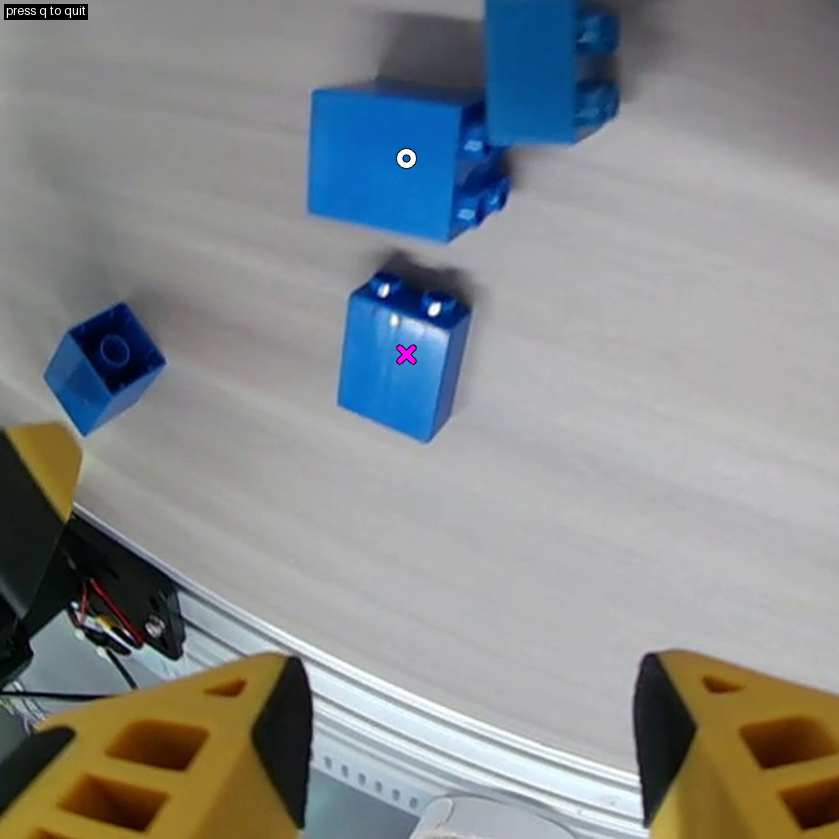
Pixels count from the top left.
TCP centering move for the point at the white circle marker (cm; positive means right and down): [-1.9, -5.0]
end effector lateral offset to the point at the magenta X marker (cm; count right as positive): -2.3
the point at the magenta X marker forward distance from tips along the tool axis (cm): 11.1
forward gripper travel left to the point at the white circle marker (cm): 9.6
